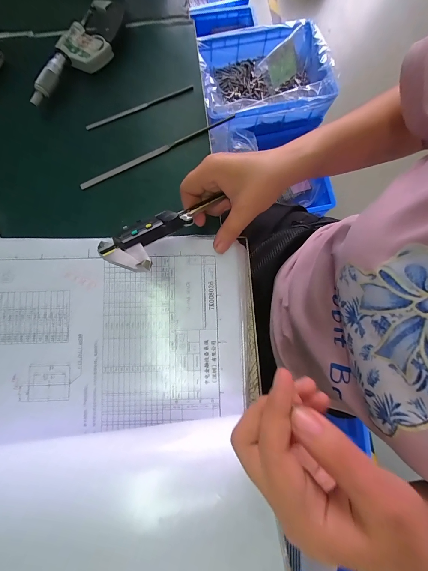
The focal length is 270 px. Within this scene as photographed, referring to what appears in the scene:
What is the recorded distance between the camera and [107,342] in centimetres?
26.3

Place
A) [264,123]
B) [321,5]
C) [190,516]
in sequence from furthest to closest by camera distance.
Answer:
1. [321,5]
2. [264,123]
3. [190,516]

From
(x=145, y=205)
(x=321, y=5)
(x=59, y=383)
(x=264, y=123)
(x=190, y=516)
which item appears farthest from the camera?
(x=321, y=5)

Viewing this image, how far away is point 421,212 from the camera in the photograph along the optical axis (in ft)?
0.565

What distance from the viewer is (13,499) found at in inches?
8.49

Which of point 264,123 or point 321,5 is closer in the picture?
point 264,123

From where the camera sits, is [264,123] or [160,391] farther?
[264,123]

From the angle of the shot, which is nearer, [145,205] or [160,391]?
[160,391]

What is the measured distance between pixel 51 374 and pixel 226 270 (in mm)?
198

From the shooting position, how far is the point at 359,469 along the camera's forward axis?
136 mm

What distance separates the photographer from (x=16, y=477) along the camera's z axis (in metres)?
0.224

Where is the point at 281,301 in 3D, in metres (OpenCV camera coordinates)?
(0.097, 0.022, 0.391)

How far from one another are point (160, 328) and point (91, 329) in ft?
0.227

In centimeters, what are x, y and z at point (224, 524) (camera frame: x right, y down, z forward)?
(0.7, 18.5, 21.7)

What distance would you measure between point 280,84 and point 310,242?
0.769m

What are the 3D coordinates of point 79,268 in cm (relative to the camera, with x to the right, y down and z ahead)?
(-13.6, -1.7, 26.4)

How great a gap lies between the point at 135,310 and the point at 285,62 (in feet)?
3.170

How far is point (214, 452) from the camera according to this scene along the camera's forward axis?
0.228 meters

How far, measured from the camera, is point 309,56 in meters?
0.874

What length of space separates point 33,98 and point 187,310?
0.989 ft

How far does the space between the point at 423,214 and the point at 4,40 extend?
1.603ft

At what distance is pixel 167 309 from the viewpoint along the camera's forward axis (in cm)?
26.6

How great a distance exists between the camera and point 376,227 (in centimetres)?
20.1
